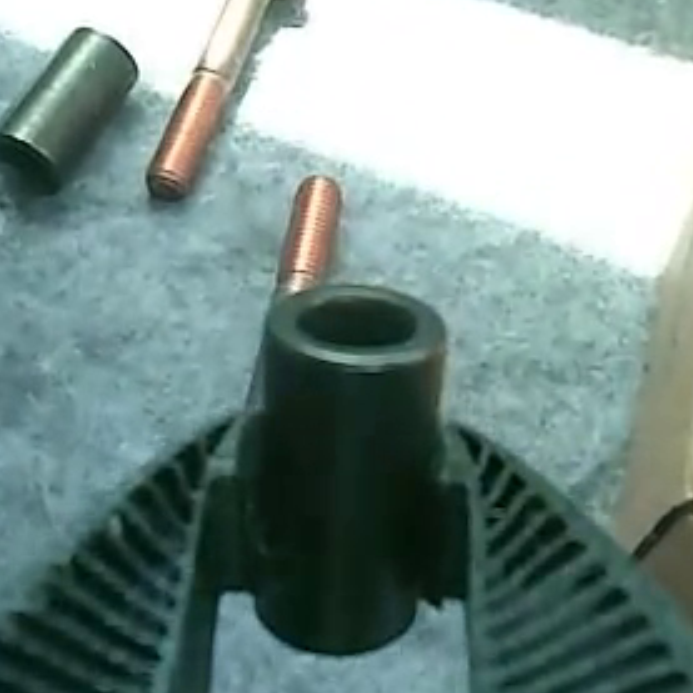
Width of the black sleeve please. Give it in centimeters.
2.2 centimetres

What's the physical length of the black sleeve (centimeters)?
3.8 centimetres

